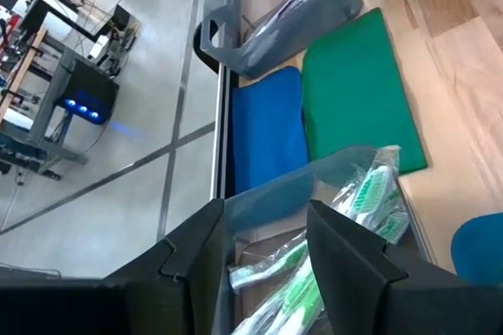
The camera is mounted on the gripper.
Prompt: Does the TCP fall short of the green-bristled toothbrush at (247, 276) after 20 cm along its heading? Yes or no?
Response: No

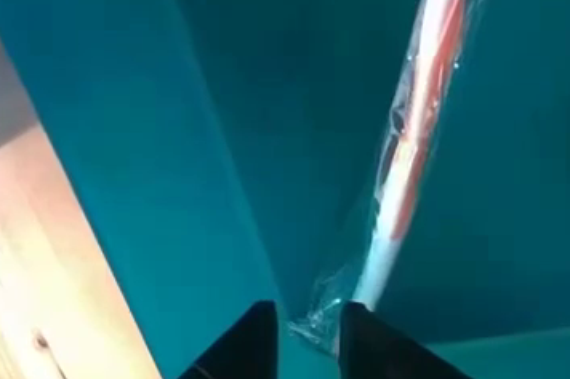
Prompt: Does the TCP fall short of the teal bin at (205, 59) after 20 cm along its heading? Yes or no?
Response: No

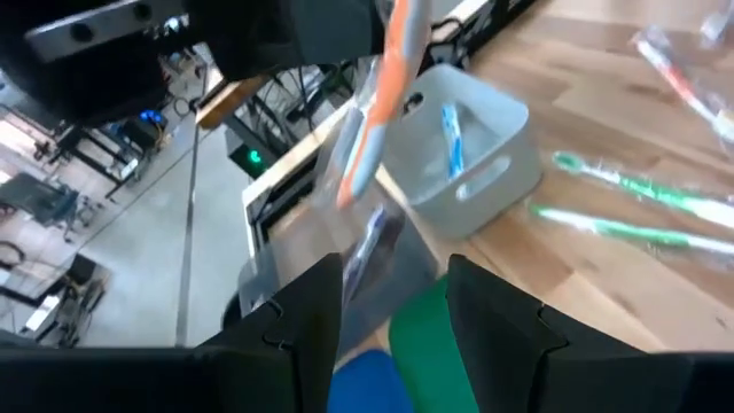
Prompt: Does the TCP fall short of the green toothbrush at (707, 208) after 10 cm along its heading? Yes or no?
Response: Yes

